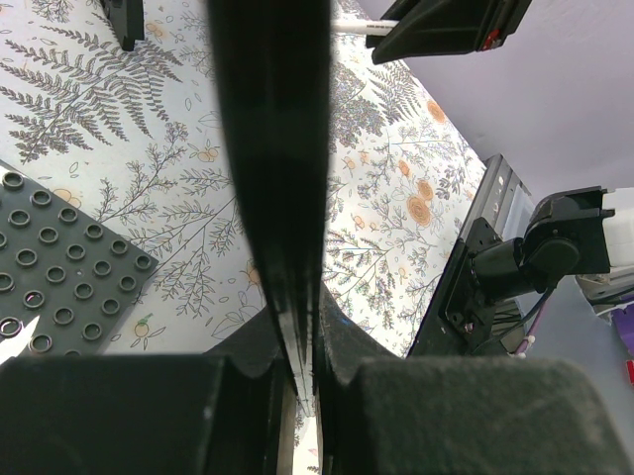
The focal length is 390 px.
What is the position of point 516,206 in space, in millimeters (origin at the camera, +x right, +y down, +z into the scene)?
(337, -57, 627)

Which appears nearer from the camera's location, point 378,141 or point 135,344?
point 135,344

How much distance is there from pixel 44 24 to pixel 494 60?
570 millimetres

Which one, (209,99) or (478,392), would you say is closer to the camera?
(478,392)

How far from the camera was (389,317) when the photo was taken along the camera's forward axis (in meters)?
0.36

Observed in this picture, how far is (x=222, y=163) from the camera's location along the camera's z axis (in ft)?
1.02

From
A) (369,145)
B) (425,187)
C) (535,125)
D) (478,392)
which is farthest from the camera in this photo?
(535,125)

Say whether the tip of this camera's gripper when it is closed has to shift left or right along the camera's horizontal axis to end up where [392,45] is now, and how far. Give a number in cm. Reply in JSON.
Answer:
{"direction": "right", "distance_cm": 6.6}

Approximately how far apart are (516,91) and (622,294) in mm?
388

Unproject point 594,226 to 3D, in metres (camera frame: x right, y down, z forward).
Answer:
(0.257, -0.014, 0.346)

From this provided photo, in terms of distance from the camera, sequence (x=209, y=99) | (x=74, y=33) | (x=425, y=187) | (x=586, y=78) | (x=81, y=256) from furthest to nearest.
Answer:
(x=586, y=78)
(x=425, y=187)
(x=209, y=99)
(x=74, y=33)
(x=81, y=256)

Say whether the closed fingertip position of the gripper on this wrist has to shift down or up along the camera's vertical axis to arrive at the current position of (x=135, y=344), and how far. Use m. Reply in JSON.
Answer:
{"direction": "down", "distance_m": 0.042}

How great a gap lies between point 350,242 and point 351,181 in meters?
0.07

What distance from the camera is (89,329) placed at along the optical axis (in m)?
0.21

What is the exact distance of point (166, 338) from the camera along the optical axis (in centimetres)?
23.6

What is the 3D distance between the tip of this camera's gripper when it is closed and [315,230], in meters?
0.10

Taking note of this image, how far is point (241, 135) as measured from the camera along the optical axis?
1.56 inches

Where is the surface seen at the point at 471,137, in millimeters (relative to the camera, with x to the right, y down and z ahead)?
(275, -177, 658)

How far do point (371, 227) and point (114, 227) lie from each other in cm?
23.8

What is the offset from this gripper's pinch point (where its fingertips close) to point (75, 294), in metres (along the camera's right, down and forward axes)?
(-0.124, 0.011, 0.057)

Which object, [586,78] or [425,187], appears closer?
[425,187]

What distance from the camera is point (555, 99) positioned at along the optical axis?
56.8cm

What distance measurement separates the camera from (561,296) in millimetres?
602

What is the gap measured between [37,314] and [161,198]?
106 mm

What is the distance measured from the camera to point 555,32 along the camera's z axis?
0.52 m

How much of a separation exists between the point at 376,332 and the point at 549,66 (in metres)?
0.48

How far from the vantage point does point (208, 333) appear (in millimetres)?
252
